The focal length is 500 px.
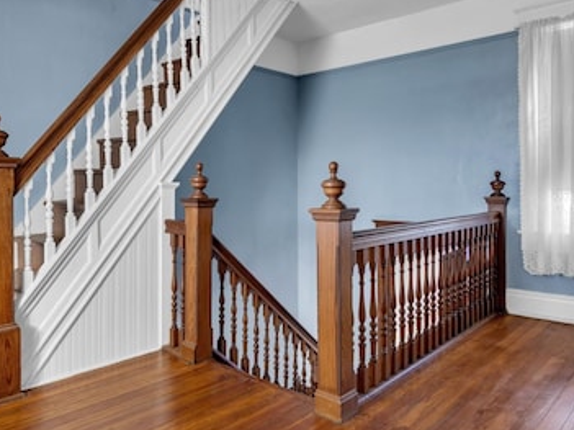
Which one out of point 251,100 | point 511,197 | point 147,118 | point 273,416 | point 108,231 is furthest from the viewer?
point 251,100

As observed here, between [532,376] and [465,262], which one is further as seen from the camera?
[465,262]

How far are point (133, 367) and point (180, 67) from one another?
2.01 metres

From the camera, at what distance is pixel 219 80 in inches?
133

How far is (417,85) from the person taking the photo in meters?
4.58

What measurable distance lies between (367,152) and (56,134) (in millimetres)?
3231

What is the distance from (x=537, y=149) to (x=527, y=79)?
1.77 feet

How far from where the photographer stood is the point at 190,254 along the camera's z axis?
9.32 feet

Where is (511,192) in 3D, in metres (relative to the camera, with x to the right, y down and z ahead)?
(1.75, -0.19, 4.12)

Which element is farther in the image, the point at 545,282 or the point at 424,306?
the point at 545,282

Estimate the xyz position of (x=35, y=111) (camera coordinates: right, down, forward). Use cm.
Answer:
(-167, -68, 310)

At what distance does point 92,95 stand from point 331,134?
10.1ft

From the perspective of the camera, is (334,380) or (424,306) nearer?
(334,380)

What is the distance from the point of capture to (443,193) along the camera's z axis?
4488mm

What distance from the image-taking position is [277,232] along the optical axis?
524cm

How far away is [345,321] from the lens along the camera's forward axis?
7.26 feet

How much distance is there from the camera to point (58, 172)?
3.22m

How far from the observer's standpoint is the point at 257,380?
2.56 meters

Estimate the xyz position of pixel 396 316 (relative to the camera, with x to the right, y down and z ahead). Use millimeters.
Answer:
(583, 548, 2810)

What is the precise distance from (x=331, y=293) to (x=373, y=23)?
11.0 feet

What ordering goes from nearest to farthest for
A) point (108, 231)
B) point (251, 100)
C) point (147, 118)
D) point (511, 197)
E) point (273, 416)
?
point (273, 416)
point (108, 231)
point (147, 118)
point (511, 197)
point (251, 100)

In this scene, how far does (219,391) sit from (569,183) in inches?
111

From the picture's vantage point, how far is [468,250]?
356 cm
